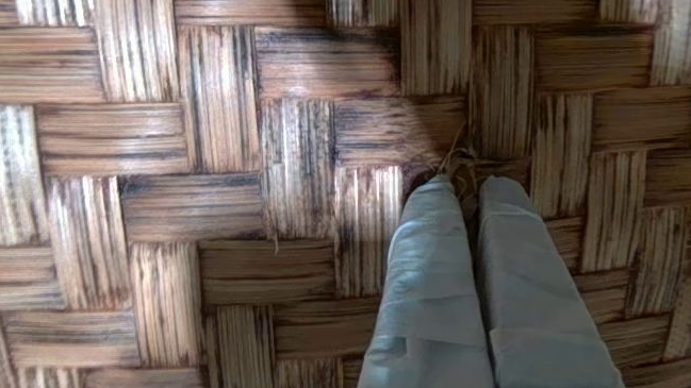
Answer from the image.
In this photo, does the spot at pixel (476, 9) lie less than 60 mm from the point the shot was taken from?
Nope
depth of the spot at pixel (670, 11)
Approximately 123 mm
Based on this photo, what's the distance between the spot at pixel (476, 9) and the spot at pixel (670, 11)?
Approximately 38 mm
